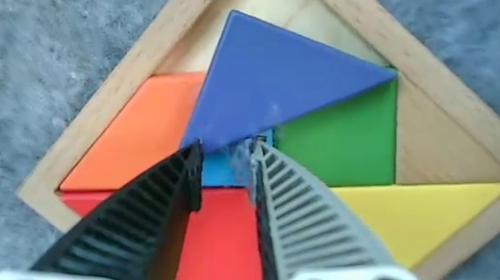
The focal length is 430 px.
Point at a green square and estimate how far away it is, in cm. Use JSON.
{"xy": [344, 141], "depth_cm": 12.7}
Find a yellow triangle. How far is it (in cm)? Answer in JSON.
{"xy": [412, 217], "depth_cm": 13.1}
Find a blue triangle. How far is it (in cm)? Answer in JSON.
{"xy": [270, 76], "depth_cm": 11.2}
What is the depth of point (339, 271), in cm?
7.8
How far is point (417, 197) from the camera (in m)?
0.129
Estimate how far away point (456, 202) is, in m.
0.129
